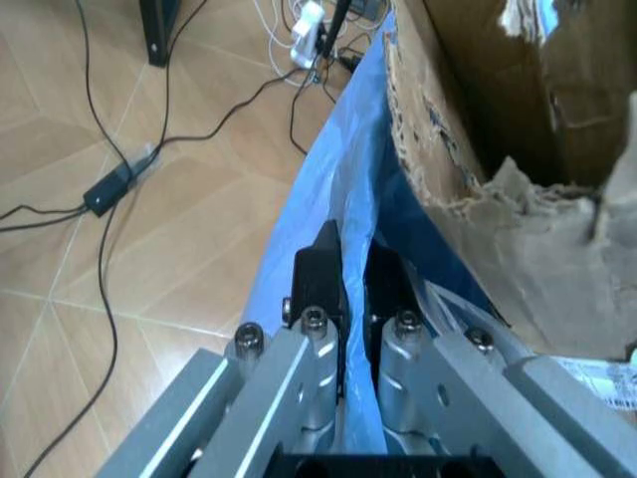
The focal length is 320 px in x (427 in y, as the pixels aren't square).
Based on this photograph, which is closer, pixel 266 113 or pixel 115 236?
pixel 115 236

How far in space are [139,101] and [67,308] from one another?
52.4cm

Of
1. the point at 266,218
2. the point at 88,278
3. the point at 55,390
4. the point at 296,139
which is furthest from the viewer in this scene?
the point at 296,139

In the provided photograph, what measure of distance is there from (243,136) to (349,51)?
1.945 ft

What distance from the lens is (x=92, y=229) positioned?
32.74 inches

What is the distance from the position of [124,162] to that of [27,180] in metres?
0.237

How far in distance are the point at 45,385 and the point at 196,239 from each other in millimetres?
402

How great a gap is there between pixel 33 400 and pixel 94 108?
63.1cm

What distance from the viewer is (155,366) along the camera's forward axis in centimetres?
75.2

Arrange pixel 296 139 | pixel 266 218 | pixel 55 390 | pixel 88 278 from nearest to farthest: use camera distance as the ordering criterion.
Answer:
pixel 55 390 < pixel 88 278 < pixel 266 218 < pixel 296 139

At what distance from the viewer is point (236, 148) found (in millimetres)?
1037

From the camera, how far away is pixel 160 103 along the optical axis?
1.029 metres

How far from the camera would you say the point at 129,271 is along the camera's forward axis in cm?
81.7

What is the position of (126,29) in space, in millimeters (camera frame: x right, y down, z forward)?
(-665, -558, 1109)

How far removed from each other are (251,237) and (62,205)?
1.615 ft

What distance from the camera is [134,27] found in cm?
112.0

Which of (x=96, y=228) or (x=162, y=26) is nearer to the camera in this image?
(x=96, y=228)

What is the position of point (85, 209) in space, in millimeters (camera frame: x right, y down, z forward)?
(-618, -67, 847)

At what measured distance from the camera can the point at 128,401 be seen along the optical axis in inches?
28.12

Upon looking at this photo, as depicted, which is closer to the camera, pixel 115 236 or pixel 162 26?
pixel 115 236

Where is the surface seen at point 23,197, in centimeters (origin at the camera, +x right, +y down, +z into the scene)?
(-75.6, -8.8, 81.9)

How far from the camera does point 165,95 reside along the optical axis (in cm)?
104.6

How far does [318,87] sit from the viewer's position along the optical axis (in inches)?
48.64
